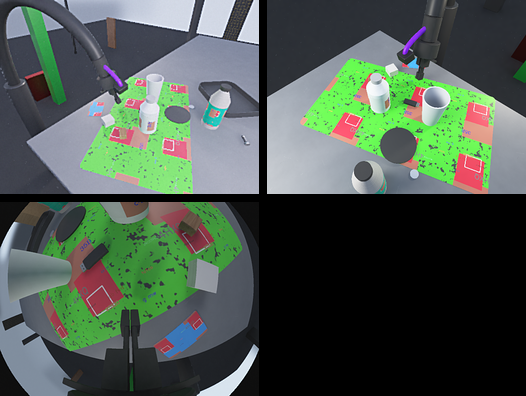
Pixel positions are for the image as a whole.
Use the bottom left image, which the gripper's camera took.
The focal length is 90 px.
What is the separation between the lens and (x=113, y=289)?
0.116 meters

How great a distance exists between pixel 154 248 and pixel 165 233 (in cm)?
3.0

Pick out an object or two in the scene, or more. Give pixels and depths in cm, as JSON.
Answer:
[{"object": "block", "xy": [202, 275], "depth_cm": 6.8}, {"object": "plug", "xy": [93, 257], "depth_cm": 10.4}, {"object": "card", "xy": [182, 336], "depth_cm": 10.9}, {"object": "coaster", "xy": [70, 224], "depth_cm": 10.3}, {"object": "cup", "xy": [43, 275], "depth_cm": 6.9}]

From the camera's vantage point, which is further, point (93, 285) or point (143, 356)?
point (93, 285)

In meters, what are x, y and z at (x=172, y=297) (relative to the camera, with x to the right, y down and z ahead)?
(0.056, -0.002, 0.102)

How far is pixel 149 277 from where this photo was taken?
0.339 feet

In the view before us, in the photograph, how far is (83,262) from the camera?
0.358 ft

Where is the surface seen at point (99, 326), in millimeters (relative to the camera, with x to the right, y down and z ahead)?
(-52, 47, 136)

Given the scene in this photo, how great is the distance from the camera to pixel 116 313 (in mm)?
123

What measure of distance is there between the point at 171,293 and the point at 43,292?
1.030 ft

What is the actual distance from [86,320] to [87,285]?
6.2cm

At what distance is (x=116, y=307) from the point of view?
121 mm

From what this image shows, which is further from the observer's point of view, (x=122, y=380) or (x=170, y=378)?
(x=170, y=378)

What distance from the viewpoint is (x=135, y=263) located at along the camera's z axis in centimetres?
10.3

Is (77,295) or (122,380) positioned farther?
(77,295)

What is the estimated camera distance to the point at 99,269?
0.115 m

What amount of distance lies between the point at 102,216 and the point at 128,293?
0.142 meters

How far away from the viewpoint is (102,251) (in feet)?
0.329
